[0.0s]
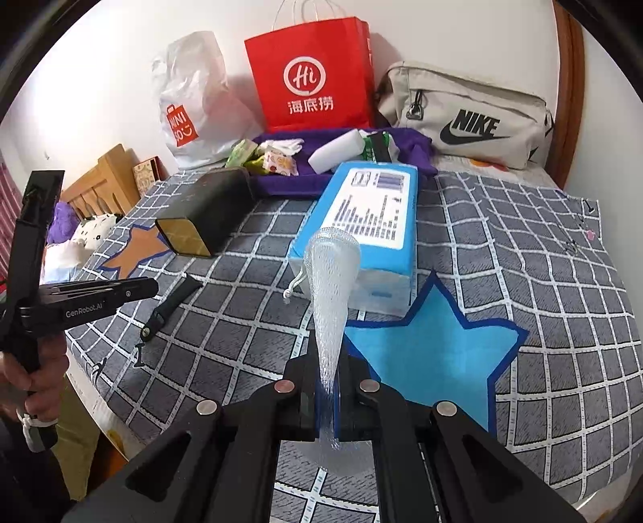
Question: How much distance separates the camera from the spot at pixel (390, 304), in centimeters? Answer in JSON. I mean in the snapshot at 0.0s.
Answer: {"result_cm": 18.3}

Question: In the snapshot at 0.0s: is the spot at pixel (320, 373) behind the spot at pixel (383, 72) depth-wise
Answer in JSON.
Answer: {"result": false}

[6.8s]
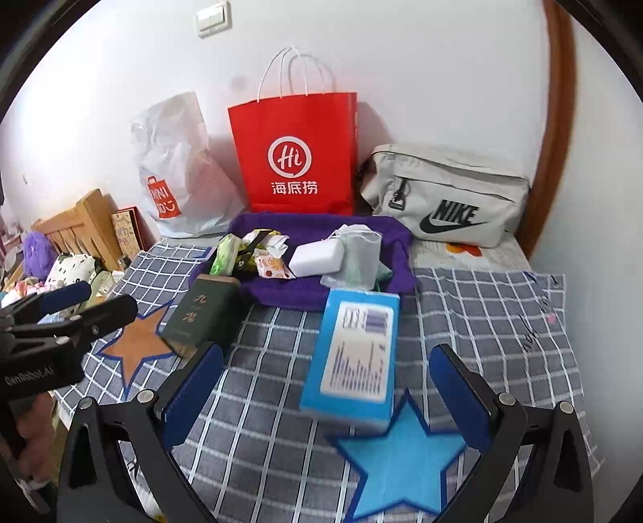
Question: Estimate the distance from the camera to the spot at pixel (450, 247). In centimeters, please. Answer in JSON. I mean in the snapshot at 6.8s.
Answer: {"result_cm": 45.7}

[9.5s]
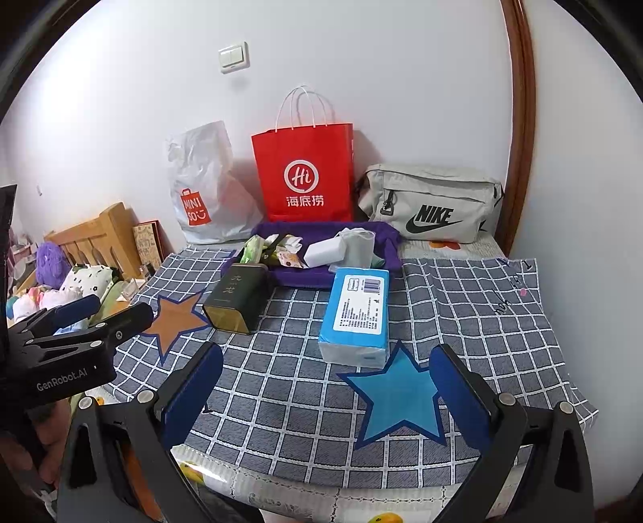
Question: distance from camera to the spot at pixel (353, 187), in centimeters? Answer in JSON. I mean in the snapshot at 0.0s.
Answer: {"result_cm": 22.1}

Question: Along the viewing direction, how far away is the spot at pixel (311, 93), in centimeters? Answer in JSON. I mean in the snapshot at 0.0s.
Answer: {"result_cm": 38.6}

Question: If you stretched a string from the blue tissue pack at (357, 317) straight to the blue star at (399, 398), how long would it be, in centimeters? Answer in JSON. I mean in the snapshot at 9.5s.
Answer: {"result_cm": 12.6}

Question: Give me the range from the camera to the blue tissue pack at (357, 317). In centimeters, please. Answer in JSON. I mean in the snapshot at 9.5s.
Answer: {"result_cm": 33.5}

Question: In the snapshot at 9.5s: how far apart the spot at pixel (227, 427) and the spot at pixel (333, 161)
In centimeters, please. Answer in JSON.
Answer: {"result_cm": 55.2}

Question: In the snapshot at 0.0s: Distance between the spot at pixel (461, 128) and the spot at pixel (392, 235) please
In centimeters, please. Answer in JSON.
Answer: {"result_cm": 34.1}

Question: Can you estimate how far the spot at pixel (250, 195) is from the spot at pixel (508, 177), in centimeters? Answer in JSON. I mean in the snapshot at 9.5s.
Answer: {"result_cm": 76.3}

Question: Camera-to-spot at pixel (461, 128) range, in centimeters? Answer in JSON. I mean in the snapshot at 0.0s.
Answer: {"result_cm": 33.7}

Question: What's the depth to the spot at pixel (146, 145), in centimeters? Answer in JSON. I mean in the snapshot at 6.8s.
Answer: {"result_cm": 33.8}

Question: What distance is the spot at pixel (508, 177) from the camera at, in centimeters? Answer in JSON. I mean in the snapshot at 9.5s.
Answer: {"result_cm": 55.7}

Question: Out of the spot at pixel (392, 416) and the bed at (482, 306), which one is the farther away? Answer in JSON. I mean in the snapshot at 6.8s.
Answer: {"result": "bed at (482, 306)"}

